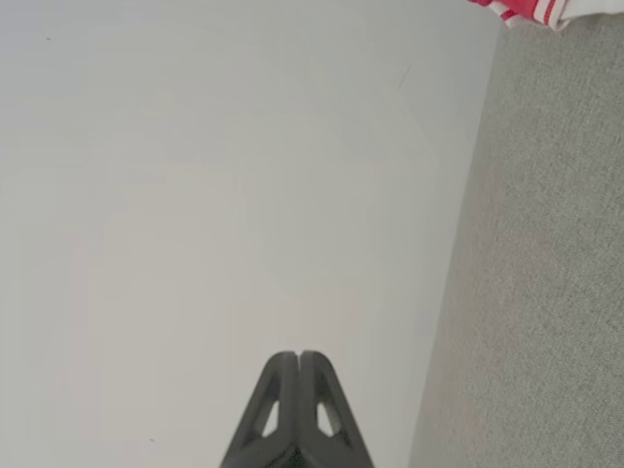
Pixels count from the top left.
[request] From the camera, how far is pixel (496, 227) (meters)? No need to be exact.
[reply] 0.31
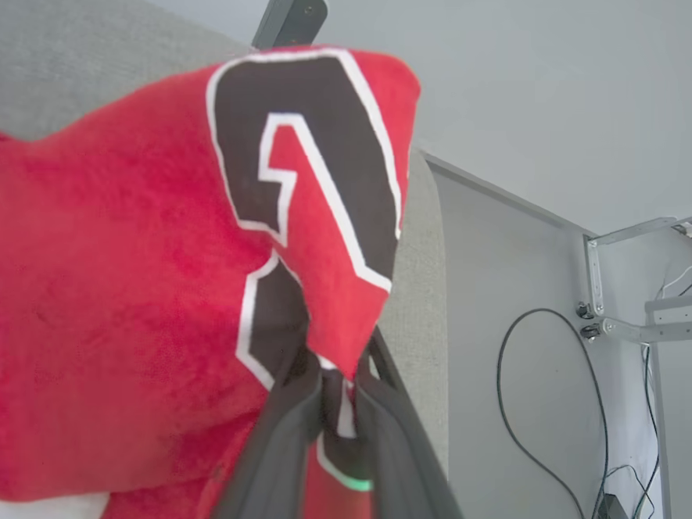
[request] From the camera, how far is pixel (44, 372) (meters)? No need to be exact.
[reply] 0.16
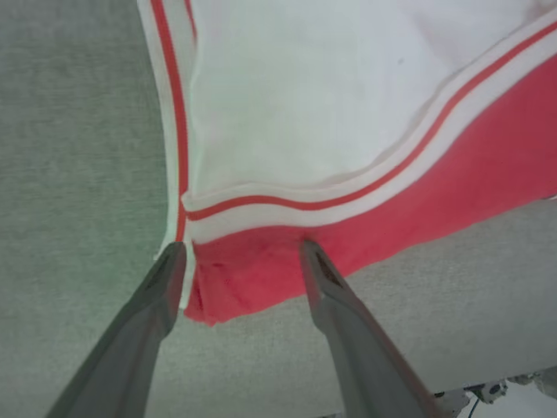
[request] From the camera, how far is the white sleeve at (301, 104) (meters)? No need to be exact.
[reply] 0.10
